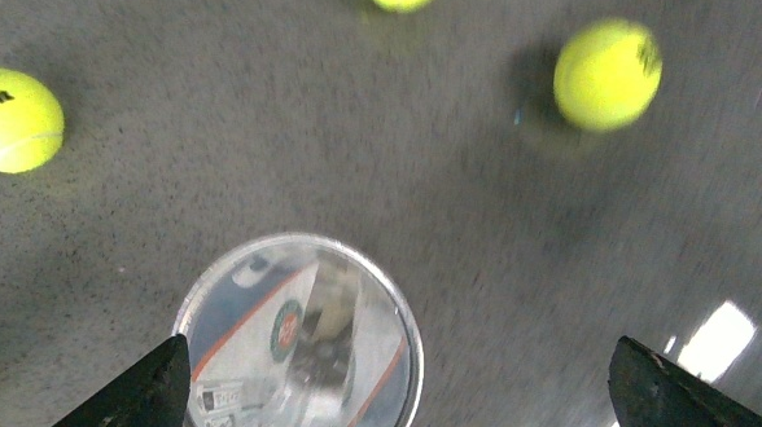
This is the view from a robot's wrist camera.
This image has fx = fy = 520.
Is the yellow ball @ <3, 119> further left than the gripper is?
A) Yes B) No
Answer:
A
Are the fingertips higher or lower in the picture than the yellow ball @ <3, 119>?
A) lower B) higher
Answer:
A
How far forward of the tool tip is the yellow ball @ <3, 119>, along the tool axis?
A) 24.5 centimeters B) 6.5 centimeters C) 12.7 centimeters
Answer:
A
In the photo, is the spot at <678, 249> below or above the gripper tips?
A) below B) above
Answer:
B
